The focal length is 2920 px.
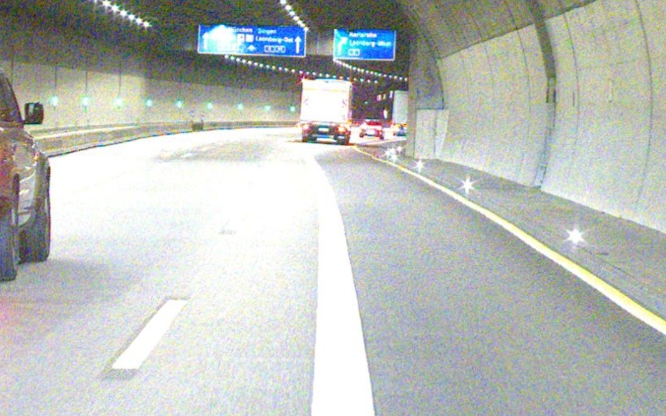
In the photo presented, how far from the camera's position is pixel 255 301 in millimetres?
21498

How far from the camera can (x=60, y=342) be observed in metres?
17.7

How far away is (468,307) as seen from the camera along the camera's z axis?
20772 millimetres

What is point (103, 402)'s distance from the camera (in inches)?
562

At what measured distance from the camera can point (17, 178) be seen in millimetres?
23182

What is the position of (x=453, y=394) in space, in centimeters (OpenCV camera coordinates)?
(61, 93, 1474)

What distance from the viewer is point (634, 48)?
136 ft

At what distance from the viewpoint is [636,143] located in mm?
41198

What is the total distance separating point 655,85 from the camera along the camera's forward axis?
39277 mm

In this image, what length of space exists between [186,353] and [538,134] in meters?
44.3

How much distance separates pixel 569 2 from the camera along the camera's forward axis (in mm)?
50124

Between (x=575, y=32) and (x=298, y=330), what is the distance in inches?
1278

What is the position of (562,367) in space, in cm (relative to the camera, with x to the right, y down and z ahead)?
(128, 88, 1626)

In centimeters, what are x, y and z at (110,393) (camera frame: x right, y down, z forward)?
(-112, 93, 1482)
